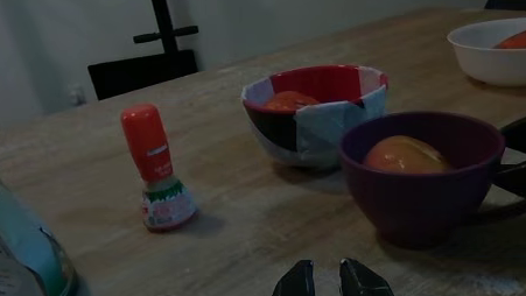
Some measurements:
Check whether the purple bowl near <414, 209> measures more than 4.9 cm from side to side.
yes

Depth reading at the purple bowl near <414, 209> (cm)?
27.0

